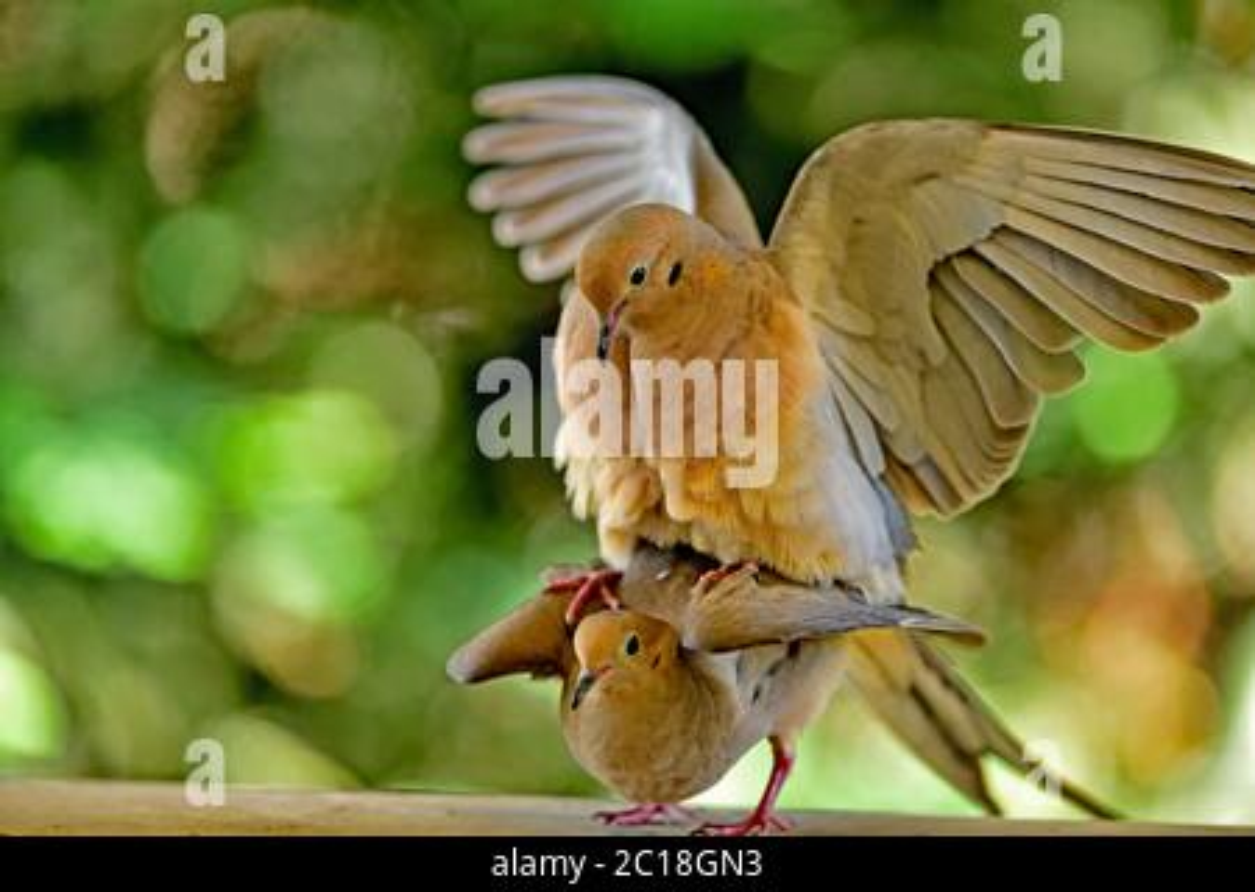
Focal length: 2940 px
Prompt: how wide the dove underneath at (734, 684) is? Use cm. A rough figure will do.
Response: 9 centimetres

